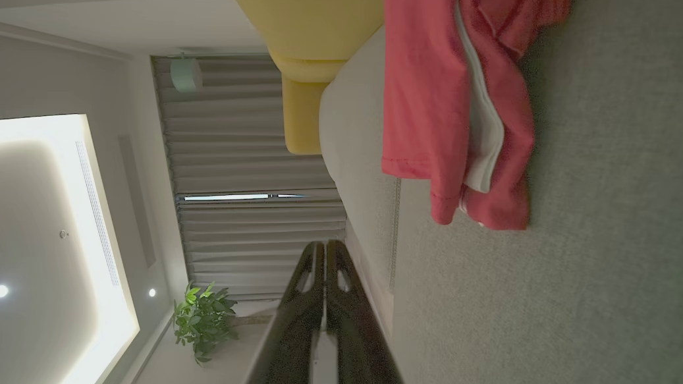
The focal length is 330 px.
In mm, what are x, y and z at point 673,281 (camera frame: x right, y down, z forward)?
(109, 29, 105)

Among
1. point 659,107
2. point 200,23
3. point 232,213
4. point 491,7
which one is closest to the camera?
point 659,107

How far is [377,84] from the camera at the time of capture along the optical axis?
62.1 cm

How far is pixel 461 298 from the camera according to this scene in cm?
22.9

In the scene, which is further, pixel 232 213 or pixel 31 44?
pixel 232 213

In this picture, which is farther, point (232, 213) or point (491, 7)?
point (232, 213)

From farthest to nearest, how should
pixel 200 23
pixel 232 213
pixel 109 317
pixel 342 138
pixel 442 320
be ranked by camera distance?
pixel 232 213 > pixel 109 317 > pixel 200 23 > pixel 342 138 > pixel 442 320

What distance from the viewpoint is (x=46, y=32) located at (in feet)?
6.859

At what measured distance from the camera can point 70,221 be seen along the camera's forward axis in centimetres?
232.2

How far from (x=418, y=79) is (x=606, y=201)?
0.343 ft

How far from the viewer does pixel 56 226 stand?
85.94 inches

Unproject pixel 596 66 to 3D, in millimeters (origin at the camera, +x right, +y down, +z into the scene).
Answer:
(101, -50, 137)

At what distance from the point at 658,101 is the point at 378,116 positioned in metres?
0.516

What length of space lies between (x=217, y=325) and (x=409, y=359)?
343.2cm

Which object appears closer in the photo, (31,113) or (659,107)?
(659,107)

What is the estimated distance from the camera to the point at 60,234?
220.3 cm

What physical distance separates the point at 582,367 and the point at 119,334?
3664mm

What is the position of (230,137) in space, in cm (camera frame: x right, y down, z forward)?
(-123.7, -60.8, 362.3)

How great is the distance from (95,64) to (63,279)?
1903mm

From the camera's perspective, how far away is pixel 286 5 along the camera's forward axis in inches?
26.16

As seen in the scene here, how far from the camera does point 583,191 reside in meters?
0.140

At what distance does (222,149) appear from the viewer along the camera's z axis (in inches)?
143.49

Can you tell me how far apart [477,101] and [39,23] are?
268.2cm
